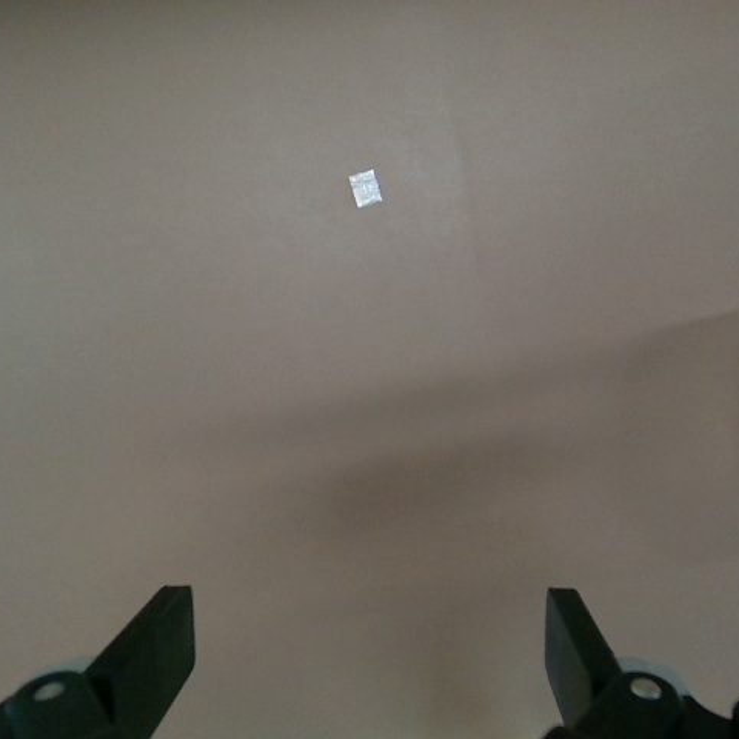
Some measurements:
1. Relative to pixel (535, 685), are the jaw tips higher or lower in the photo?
higher
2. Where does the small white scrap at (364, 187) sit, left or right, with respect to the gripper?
left
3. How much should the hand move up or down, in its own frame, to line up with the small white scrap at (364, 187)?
up 19.7 centimetres
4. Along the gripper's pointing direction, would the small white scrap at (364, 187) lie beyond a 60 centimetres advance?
no
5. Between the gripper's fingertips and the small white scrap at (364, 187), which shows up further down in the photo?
the gripper's fingertips
